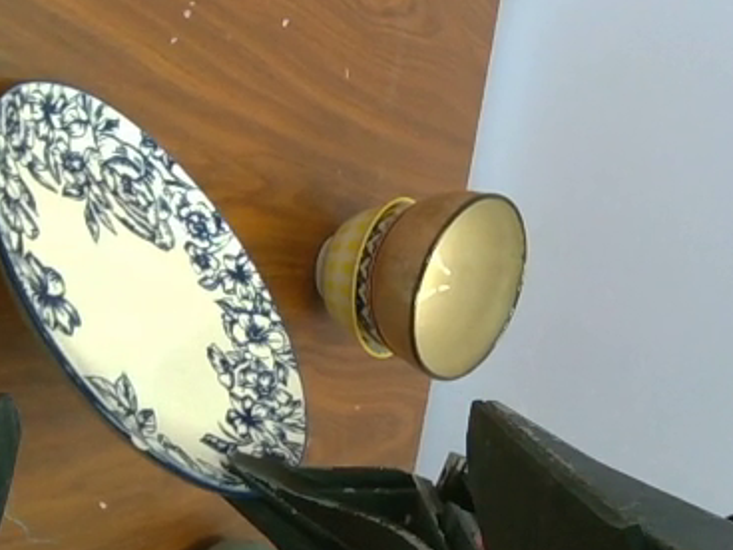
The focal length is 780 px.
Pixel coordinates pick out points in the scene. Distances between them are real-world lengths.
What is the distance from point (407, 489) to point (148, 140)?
0.759ft

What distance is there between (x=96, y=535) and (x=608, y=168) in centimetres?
61.5

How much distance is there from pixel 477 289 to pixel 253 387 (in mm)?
223

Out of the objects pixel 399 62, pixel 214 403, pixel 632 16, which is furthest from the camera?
pixel 632 16

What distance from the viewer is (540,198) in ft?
2.791

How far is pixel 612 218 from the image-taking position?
0.814 m

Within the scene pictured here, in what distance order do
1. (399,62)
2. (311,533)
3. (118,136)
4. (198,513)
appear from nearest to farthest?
1. (311,533)
2. (118,136)
3. (198,513)
4. (399,62)

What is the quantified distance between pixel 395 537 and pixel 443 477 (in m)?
0.070

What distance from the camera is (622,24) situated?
32.62 inches

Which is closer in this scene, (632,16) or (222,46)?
(222,46)

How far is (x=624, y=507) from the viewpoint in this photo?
0.313 ft

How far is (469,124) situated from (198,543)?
49.0 cm

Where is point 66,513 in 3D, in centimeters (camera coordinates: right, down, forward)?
(-16.6, 13.2, 41.2)

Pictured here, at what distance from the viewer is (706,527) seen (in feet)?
0.300

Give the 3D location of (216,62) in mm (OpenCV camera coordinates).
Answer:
(-91, -128, 465)

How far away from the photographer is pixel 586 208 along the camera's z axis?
82.7 centimetres

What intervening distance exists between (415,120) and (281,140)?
0.654 feet

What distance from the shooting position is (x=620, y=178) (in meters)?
0.815

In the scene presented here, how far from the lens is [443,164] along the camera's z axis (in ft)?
2.505

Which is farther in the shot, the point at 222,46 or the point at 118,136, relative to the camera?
the point at 222,46

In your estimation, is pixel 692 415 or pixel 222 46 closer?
pixel 222 46

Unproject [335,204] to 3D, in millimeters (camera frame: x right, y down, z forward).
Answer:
(-25, -55, 605)

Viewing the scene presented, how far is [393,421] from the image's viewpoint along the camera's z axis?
75.4cm
